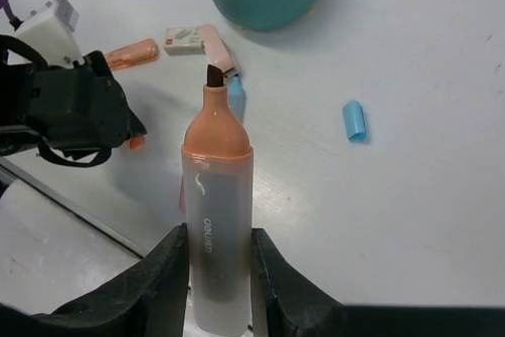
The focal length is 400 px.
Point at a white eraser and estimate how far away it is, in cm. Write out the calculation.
Position in the image: (180, 40)
Endpoints: (182, 27), (183, 53)
Apparent span = sqrt((183 - 182)**2 + (53 - 27)**2) = 26 px
Real span ~ 3.4 cm
Depth = focal length * real span / apparent span = 400 * 3.4 / 26 = 52.3 cm
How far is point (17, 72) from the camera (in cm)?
29.2
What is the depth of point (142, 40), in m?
0.53
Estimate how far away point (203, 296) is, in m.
0.15
